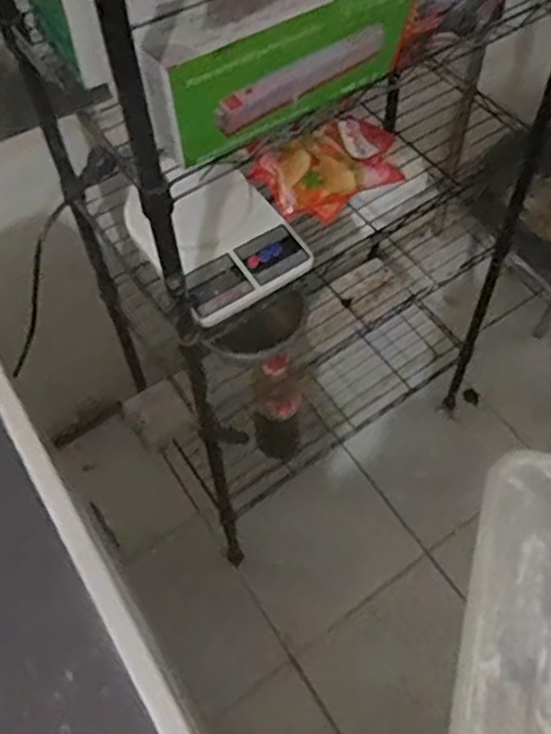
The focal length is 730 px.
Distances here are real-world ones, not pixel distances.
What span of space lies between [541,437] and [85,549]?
1295mm

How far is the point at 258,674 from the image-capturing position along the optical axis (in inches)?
50.25

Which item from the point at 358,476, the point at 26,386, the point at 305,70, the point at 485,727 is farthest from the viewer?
the point at 358,476

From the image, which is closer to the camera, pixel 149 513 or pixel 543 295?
pixel 149 513

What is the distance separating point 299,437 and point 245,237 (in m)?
0.520

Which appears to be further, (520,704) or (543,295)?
(543,295)

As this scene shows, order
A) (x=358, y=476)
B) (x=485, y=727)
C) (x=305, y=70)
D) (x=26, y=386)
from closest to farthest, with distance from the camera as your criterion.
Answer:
1. (x=485, y=727)
2. (x=305, y=70)
3. (x=26, y=386)
4. (x=358, y=476)

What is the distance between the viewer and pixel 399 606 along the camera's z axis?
1.363 meters

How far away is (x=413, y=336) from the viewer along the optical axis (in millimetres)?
1556

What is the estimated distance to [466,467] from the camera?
4.814 ft

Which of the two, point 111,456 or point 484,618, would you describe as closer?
point 484,618

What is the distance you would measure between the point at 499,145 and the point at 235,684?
0.942 meters

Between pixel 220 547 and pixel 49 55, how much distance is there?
897 mm

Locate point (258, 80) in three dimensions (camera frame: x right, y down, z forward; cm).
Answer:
(-1.4, -23.4, 57.7)

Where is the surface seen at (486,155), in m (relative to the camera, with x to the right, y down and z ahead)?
(0.301, -0.301, 1.003)

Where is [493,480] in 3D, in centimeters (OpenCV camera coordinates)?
(15.3, 7.9, 52.0)

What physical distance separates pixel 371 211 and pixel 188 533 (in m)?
0.646

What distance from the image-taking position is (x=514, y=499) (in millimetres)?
513

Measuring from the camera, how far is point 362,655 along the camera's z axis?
131.4 cm

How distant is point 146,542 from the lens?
1321 mm

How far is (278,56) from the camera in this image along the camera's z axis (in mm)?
570

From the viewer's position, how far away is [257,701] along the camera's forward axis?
1.261 metres

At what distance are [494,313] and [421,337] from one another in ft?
0.604
